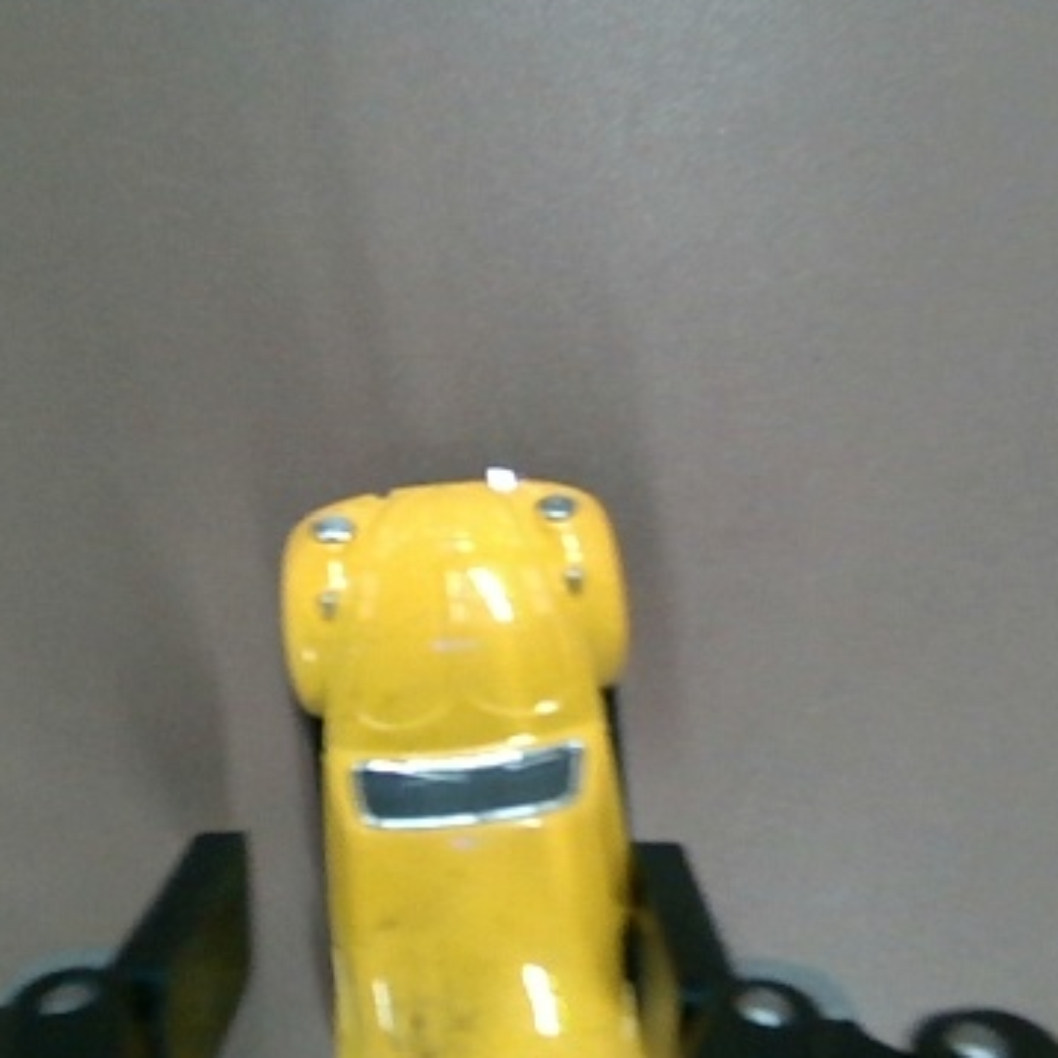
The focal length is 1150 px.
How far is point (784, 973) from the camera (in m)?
0.165
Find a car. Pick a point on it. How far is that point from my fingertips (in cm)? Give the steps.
Where the fingertips would meet: at (443, 896), depth ≈ 16.4 cm
Car: at (462, 772), depth ≈ 13.3 cm
Forward = object depth − fingertip depth = 13.3 − 16.4 = -3.1 cm
Right of the fingertips ≈ 0.4 cm
Down from the fingertips ≈ -2.6 cm
Distance = √(forward² + right² + down²) = √((-3.1)² + 0.4² + (-2.6)²) = 4.1 cm
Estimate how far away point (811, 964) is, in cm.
16.9
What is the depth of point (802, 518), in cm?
16.8
